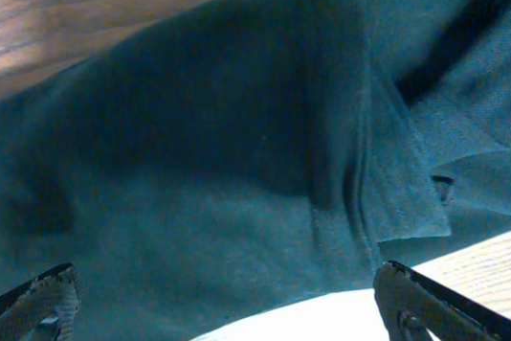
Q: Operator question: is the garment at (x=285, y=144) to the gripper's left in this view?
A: no
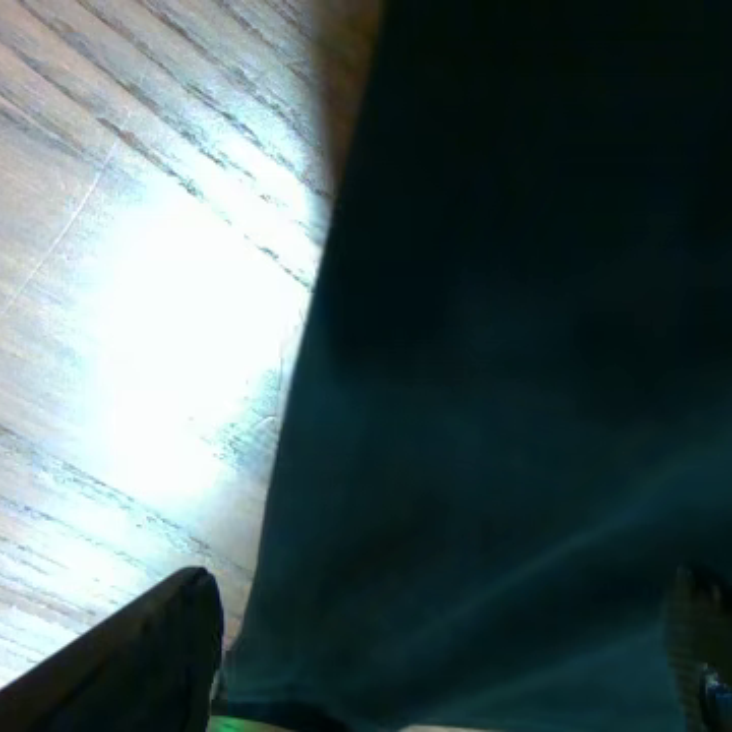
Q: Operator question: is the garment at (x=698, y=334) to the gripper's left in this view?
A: no
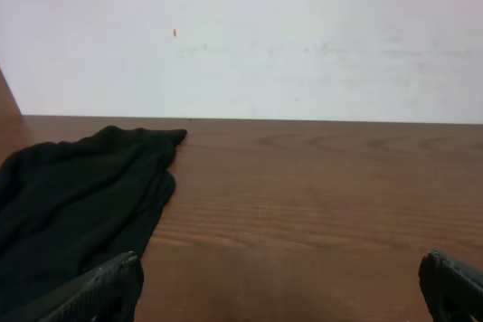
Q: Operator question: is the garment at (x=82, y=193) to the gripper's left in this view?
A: yes
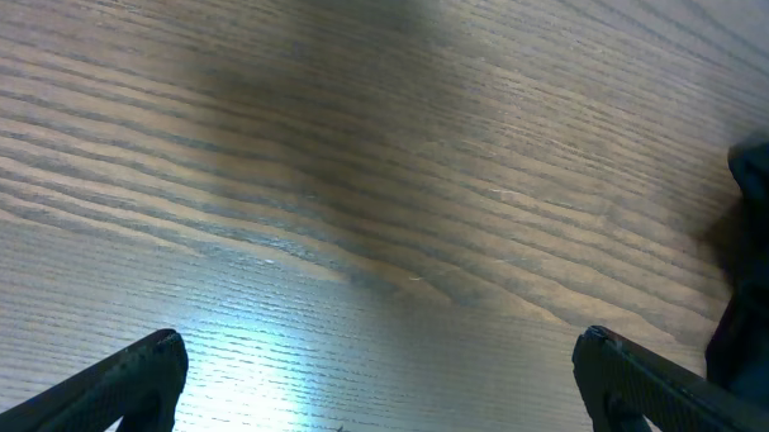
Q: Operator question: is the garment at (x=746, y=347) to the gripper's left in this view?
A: no
